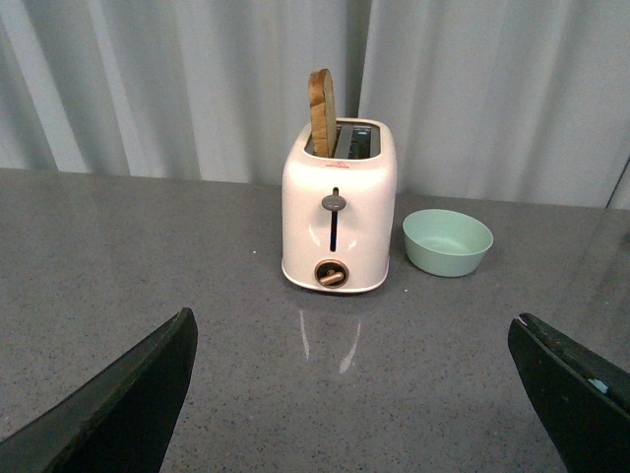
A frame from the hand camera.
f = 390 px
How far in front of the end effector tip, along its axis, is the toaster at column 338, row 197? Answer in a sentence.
Moving straight along its axis, the tool tip reaches the level of the toaster at column 338, row 197 after 284 mm.

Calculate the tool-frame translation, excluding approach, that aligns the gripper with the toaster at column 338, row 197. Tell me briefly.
It's 15 mm right and 88 mm down.

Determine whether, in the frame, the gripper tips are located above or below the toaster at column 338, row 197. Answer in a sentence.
The gripper tips appear below the toaster at column 338, row 197 in the frame.

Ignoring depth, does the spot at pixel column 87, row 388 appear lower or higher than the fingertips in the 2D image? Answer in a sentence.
In the 2D image, the spot at pixel column 87, row 388 appears lower than the fingertips.

